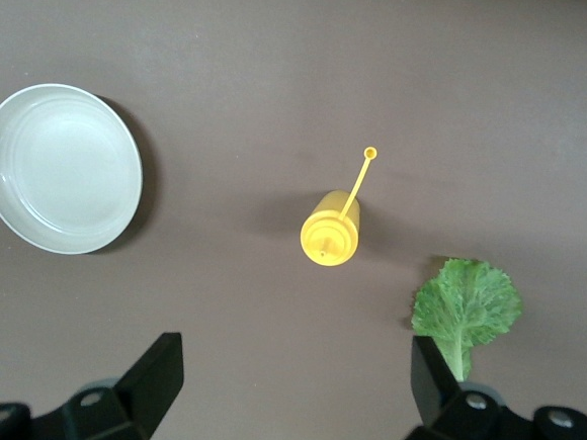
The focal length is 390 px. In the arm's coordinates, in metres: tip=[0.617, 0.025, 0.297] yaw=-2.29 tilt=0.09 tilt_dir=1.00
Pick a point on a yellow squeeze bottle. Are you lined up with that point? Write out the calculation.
Yellow squeeze bottle: at (331, 230)
Where the gripper would land: (327, 254)
Offset right in the image ≈ 0.004 m
Offset up in the image ≈ 0.018 m
Image right, in the arm's axes = (cos(yaw), sin(yaw)) = (cos(-2.29), sin(-2.29)) = (-0.659, -0.752)
Image up, in the arm's axes = (-sin(yaw), cos(yaw)) = (0.752, -0.659)
Move = offset right × image right + offset up × image up = 0.004 × (-0.659, -0.752) + 0.018 × (0.752, -0.659) = (0.011, -0.015) m
New position = tip + move = (0.617, 0.025) + (0.011, -0.015) = (0.628, 0.010) m
Length of the move = √(0.011² + (-0.015)²) = 0.019 m
Lined up (within 0.02 m)? 0.019 < 0.02, so yes
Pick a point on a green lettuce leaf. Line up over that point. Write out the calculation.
Green lettuce leaf: at (469, 305)
Where the gripper would land: (327, 254)
Offset right in the image ≈ 0.151 m
Offset up in the image ≈ -0.096 m
Image right, in the arm's axes = (cos(yaw), sin(yaw)) = (cos(-2.29), sin(-2.29)) = (-0.659, -0.752)
Image up, in the arm's axes = (-sin(yaw), cos(yaw)) = (0.752, -0.659)
Move = offset right × image right + offset up × image up = 0.151 × (-0.659, -0.752) + (-0.096) × (0.752, -0.659) = (-0.172, -0.050) m
New position = tip + move = (0.617, 0.025) + (-0.172, -0.050) = (0.445, -0.025) m
Length of the move = √((-0.172)² + (-0.050)²) = 0.179 m
Lined up to begin with (within 0.02 m)? 0.179 ≥ 0.02, so no
